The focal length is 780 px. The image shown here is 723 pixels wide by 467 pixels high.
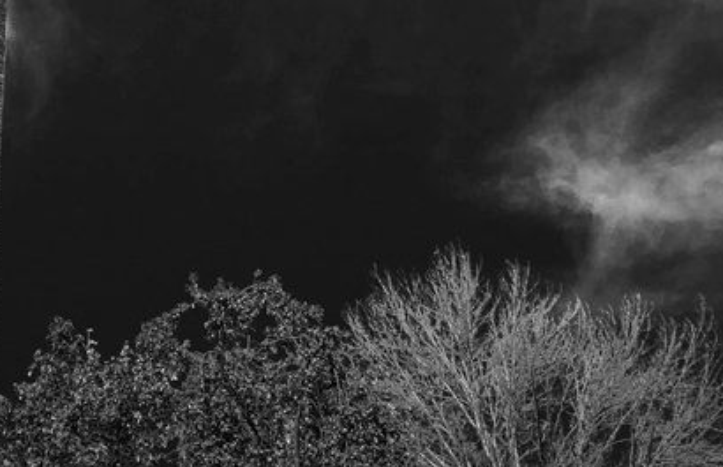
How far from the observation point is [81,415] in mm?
9112

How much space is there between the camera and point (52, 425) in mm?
8870

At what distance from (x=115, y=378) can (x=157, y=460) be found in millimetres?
1096

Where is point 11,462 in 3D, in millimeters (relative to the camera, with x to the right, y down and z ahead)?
(-4001, 2613, 8652)

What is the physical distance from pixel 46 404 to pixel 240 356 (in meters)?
2.59

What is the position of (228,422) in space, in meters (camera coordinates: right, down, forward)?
(-1.78, 2.39, 10.25)

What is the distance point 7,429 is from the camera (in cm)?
891

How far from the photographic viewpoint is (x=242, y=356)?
10.6 m

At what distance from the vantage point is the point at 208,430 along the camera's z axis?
1010cm

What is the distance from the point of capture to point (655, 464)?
42.6 ft

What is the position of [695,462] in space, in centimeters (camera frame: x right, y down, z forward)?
(465, 323, 1323)

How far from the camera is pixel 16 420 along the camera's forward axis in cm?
897

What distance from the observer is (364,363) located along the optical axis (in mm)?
13430

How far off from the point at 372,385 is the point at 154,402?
13.0ft

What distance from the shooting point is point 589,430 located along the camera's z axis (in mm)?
13105
